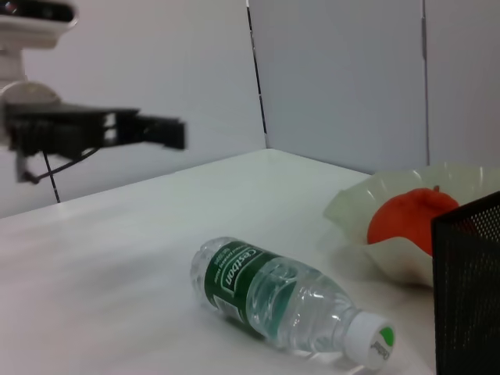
Which piece, right or left, would the white cap at (x=369, y=343) land in if the picture were sliced top to bottom at a point between the bottle at (x=276, y=294) and the white cap at (x=369, y=343)? right
If the white cap at (x=369, y=343) were pushed a little toward the left edge of the frame, would it get farther from the centre? no
